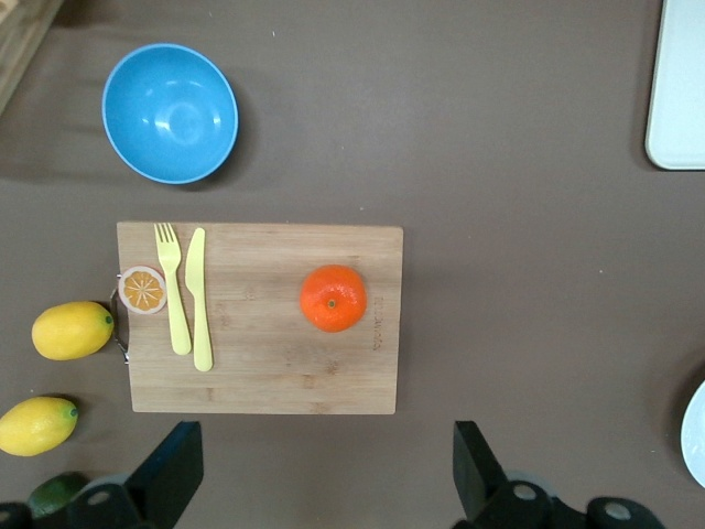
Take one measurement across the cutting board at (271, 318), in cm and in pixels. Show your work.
Real size ≈ 32.3 cm
Edges: (129, 316), (399, 320)
Size in the image = √((399 − 129)² + (320 − 316)²) = 270 px
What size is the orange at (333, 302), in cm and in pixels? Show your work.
Real size ≈ 7.3 cm
Edges: (333, 265), (333, 332)
Size in the image = 332 − 265 = 67 px
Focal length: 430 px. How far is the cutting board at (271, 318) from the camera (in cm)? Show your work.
Depth = focal length × real size / size in the image = 430 × 32.3 / 270 = 51.4 cm
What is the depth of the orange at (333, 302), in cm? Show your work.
Depth = focal length × real size / size in the image = 430 × 7.3 / 67 = 46.9 cm
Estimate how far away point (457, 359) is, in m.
0.544
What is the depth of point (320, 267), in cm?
48.4
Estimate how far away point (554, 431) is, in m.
0.568
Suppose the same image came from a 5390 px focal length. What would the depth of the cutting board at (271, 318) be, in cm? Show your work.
Depth = focal length × real size / size in the image = 5390 × 32.3 / 270 = 644.8 cm
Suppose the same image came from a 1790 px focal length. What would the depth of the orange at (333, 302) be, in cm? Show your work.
Depth = focal length × real size / size in the image = 1790 × 7.3 / 67 = 195.0 cm
